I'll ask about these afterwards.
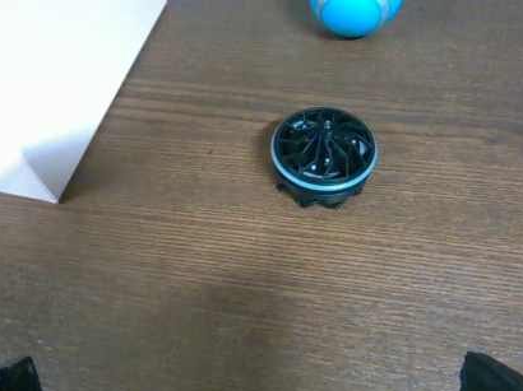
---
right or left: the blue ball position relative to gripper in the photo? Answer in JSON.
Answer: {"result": "right"}
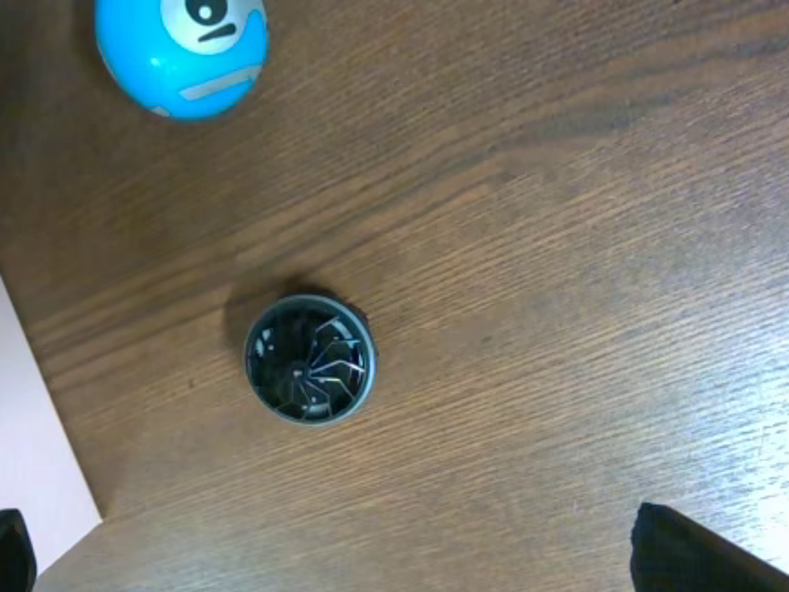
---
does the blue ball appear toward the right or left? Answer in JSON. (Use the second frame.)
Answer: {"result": "left"}
